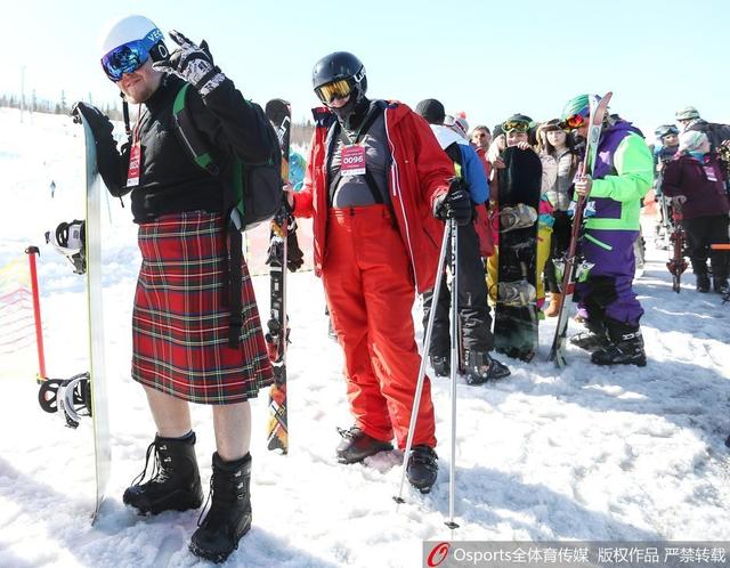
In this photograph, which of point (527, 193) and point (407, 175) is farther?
point (527, 193)

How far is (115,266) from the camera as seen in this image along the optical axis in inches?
320

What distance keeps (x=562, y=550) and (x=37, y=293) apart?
9.78ft

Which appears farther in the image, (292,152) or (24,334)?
(292,152)

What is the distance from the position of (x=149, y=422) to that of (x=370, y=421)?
4.74ft

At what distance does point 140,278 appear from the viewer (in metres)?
2.27

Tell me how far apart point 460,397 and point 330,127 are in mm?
2158

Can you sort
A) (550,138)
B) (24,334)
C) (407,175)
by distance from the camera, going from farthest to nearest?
(550,138) → (24,334) → (407,175)

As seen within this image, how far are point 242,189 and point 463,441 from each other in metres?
2.10

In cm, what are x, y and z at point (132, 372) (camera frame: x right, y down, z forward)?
(-106, 40, 233)

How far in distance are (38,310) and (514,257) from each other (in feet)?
12.0

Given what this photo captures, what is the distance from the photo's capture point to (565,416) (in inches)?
142

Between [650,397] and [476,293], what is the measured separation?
5.00 feet

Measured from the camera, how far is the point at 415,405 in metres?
2.52

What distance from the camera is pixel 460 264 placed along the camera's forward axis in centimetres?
388

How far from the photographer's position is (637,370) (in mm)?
4410

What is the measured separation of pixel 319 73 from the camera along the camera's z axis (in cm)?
274

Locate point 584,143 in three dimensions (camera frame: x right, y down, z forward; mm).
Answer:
(2013, -1291, 4680)

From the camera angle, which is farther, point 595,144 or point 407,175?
point 595,144

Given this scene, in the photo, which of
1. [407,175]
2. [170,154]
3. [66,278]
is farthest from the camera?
[66,278]

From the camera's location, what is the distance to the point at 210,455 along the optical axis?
2.93 metres

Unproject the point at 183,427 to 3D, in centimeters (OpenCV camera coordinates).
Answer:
(-84, 66, 235)

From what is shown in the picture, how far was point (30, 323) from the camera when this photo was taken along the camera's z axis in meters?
3.23
